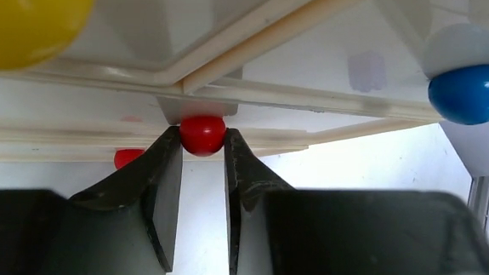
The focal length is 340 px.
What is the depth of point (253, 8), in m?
0.06
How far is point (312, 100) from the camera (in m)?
0.12
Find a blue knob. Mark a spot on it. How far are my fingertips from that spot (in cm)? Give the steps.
Where the fingertips would meet: at (203, 135), depth ≈ 14.9 cm
Blue knob: at (461, 94), depth ≈ 9.1 cm
Forward = object depth − fingertip depth = 9.1 − 14.9 = -5.8 cm
Right of the fingertips ≈ 7.3 cm
Down from the fingertips ≈ -1.8 cm
Distance = √(forward² + right² + down²) = √((-5.8)² + 7.3² + (-1.8)²) = 9.5 cm
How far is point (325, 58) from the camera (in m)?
0.09
